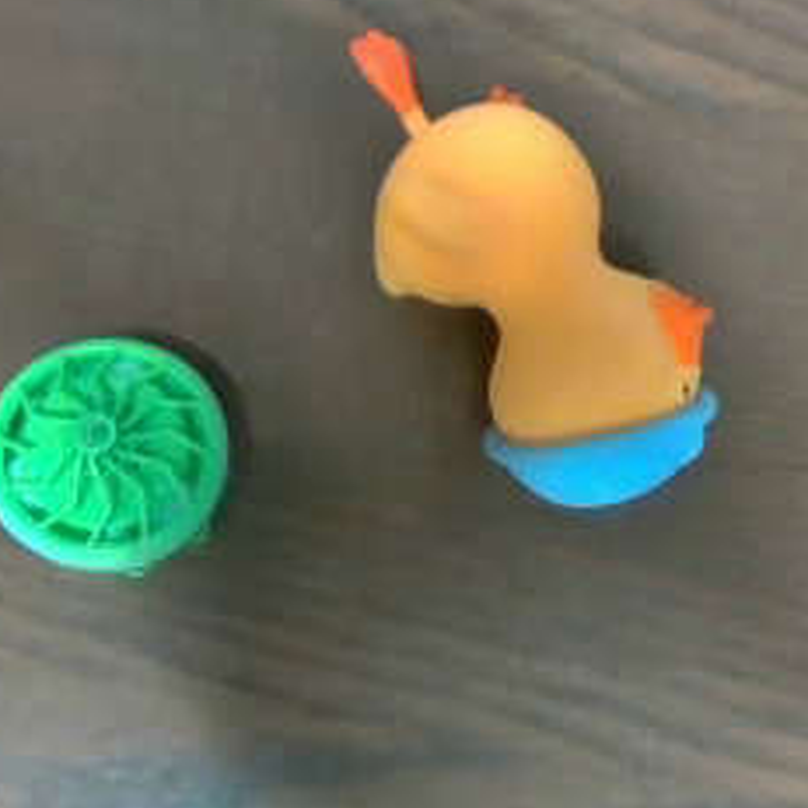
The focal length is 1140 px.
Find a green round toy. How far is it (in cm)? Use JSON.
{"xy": [106, 424], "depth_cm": 24.4}
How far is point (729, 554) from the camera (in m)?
0.290
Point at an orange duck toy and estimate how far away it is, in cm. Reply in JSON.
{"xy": [487, 211], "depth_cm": 25.0}
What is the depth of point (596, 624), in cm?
28.0
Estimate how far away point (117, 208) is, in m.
0.286
